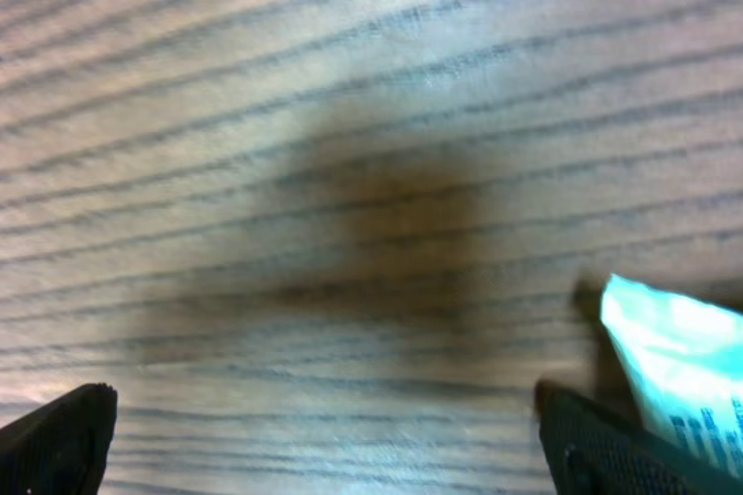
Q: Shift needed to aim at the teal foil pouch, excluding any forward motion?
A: Before approaching the teal foil pouch, the arm must first move 6.0 centimetres right and 2.5 centimetres up.
